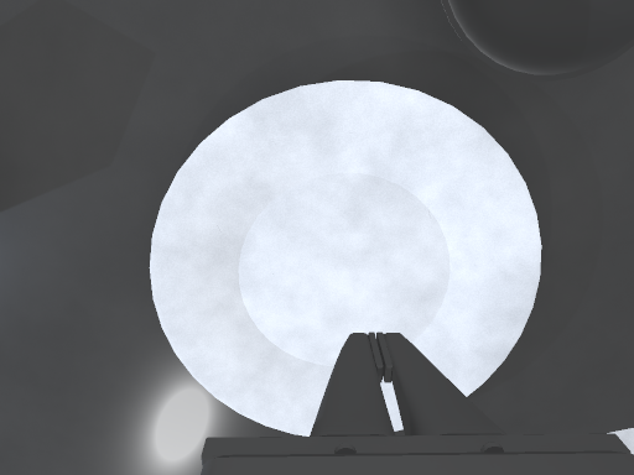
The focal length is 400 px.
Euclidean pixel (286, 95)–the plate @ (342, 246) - 10.1 cm
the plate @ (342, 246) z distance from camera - 26.2 cm
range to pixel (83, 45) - 22.4 cm
